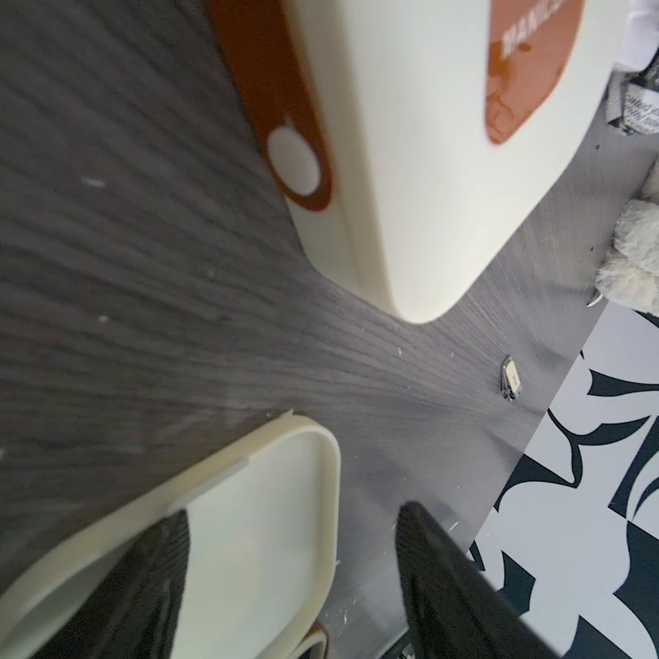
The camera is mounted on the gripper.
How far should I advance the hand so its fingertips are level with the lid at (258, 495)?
1.7cm

